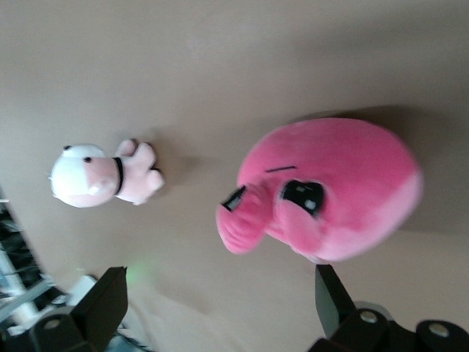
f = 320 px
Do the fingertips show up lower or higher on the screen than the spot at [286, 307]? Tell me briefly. The fingertips are higher in the image.
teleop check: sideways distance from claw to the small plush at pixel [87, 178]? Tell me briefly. 24.4 cm to the left.
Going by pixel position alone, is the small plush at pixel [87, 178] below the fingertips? No.
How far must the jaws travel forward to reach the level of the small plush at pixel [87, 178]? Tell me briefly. Looks like 36.7 cm.
